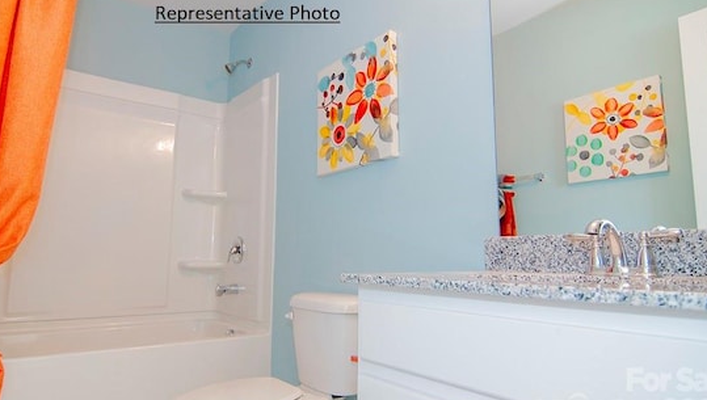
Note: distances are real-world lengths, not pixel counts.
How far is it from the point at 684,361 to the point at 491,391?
1.00 ft

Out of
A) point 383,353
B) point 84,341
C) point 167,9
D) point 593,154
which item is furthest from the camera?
point 167,9

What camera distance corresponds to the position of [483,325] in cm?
80

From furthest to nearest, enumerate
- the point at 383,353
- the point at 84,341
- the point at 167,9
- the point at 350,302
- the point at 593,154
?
the point at 167,9 > the point at 84,341 > the point at 350,302 > the point at 593,154 > the point at 383,353

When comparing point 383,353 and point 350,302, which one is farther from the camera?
point 350,302

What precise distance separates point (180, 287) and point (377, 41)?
74.9 inches

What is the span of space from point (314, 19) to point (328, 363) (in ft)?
5.49

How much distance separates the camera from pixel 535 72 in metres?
1.32

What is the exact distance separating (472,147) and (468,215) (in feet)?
0.73

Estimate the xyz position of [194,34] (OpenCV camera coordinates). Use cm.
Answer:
(-108, -112, 291)

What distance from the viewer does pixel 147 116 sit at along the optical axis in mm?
2644

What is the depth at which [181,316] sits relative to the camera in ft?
8.60

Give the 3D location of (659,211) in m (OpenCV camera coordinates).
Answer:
(0.71, 0.03, 1.02)

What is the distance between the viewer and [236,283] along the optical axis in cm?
254

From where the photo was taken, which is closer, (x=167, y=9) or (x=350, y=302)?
(x=350, y=302)

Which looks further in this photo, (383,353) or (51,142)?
(51,142)

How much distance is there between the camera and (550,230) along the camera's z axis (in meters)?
1.21

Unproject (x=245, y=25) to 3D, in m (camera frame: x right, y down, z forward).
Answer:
(-0.72, -1.16, 2.86)

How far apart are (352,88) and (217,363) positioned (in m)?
1.47

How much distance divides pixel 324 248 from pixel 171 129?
1.47m

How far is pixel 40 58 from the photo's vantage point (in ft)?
5.92

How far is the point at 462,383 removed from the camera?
0.82m

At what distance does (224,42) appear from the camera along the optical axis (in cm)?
303
